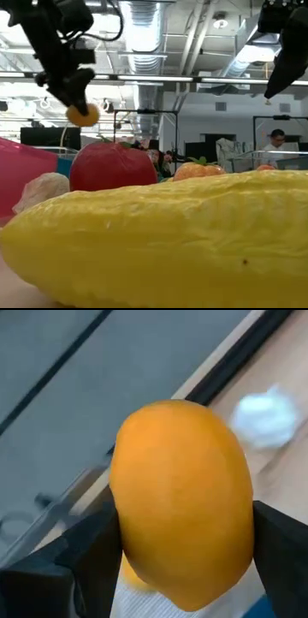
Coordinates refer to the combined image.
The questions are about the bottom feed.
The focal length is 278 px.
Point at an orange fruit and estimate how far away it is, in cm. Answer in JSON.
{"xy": [182, 515], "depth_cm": 8.8}
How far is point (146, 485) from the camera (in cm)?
9.0
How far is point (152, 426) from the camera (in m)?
0.10
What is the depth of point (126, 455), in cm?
9.6
